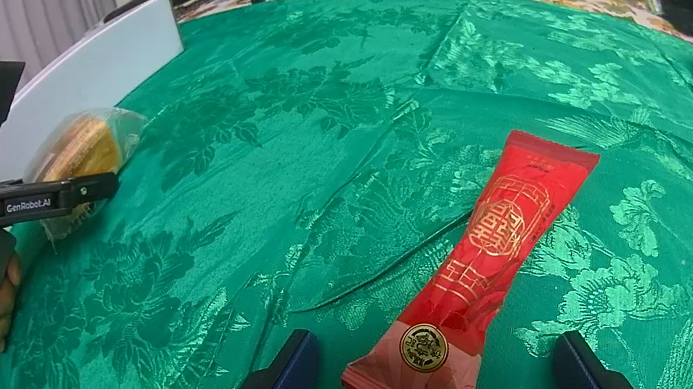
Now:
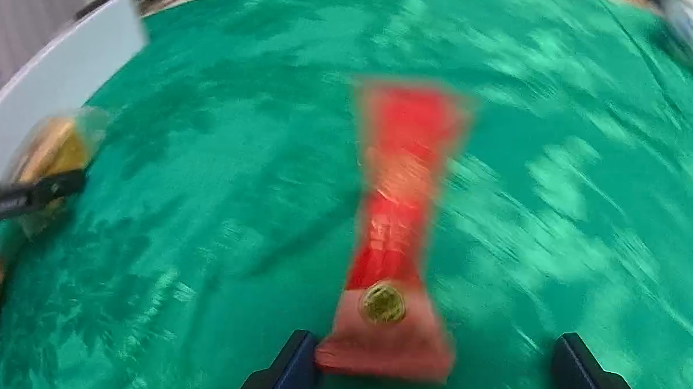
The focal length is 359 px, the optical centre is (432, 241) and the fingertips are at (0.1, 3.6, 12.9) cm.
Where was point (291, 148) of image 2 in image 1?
[351, 167]
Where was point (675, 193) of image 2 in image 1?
out of view
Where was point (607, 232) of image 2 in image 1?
[675, 268]
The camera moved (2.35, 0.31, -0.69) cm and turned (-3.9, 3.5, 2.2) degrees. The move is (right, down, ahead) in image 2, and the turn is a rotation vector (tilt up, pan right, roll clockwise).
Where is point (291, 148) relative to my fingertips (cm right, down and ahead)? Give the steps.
In image 1: (351, 167)
Lens distortion: too large to triangulate
Depth by eye: about 18.1 cm
Right of the camera: about -7.8 cm
Down from the camera: about -5.1 cm
From the fingertips = (right, down, depth) - fingertips = (-7.8, -5.1, 18.1) - (0.1, 3.6, 12.9) = (-7.9, -8.7, 5.2) cm
Is that point where the fingertips would close? no
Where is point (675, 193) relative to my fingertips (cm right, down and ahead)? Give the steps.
In image 1: out of view, so can't triangulate
Depth by eye: about 16.3 cm
Right of the camera: about 13.4 cm
Down from the camera: about -2.7 cm
From the fingertips = (right, down, depth) - fingertips = (13.4, -2.7, 16.3) - (0.1, 3.6, 12.9) = (13.3, -6.3, 3.4) cm
Is that point where the fingertips would close? no
